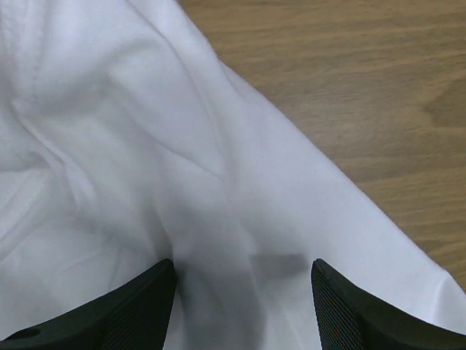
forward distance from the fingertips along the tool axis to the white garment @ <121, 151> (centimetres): 2.4
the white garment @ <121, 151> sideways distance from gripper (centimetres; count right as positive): -4.4
